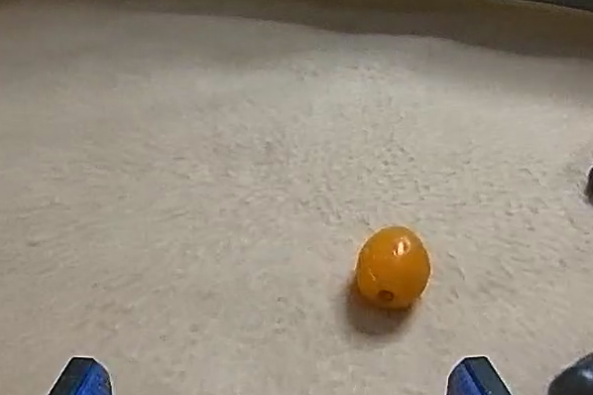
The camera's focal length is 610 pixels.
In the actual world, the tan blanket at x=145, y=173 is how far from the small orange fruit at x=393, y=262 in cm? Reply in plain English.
I get 10.1 centimeters.
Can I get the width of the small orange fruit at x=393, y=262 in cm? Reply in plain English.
Around 2.4 centimeters, I'd say.
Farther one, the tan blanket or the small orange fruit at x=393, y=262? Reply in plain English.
That would be the tan blanket.
